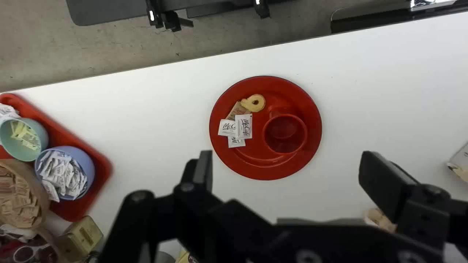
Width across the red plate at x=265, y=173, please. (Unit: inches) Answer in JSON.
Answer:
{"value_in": 10.4}
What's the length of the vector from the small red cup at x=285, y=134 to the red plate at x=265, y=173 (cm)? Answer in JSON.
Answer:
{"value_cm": 11.4}
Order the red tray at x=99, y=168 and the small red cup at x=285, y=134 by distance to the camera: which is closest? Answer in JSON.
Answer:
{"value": "small red cup"}
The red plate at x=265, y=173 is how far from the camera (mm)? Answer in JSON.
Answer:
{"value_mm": 668}
